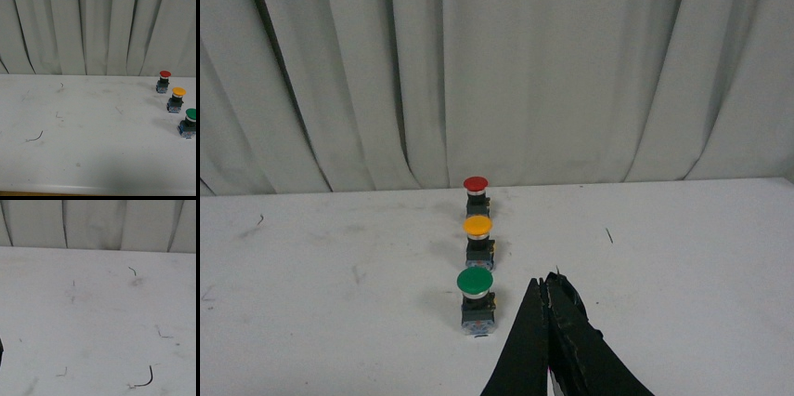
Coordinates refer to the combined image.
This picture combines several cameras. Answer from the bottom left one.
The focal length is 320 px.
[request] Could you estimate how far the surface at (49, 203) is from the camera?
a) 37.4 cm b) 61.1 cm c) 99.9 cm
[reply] b) 61.1 cm
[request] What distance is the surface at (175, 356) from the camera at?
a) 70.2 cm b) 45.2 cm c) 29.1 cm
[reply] b) 45.2 cm
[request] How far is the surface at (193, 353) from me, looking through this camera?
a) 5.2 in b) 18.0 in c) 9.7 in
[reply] b) 18.0 in
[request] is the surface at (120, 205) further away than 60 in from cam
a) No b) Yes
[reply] a) No
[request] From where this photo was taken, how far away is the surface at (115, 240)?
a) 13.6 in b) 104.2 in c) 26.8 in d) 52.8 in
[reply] c) 26.8 in
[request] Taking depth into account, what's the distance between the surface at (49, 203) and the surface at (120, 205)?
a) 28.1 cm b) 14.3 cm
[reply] b) 14.3 cm
